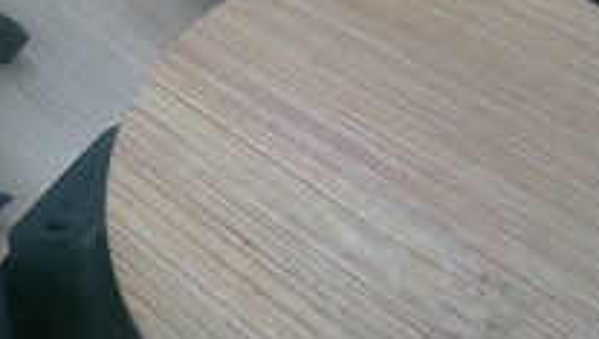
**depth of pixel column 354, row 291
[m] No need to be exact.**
0.06 meters

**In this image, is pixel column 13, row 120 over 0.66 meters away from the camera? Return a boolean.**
false

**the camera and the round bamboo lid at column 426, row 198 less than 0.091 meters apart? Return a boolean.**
true

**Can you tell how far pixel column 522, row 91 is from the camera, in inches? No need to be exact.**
3 inches

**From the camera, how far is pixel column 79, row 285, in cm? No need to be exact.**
7 centimeters

